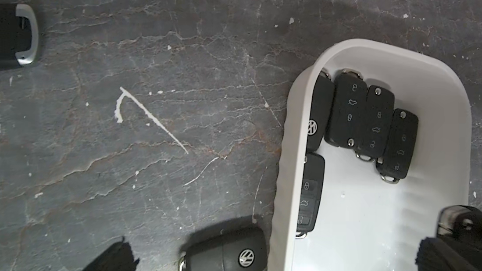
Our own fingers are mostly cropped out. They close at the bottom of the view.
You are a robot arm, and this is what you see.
I need to line up with the black car key at (230,256). How far sideways? I need it in centimetres. Digits only. Positive means right.
Answer: -3.5
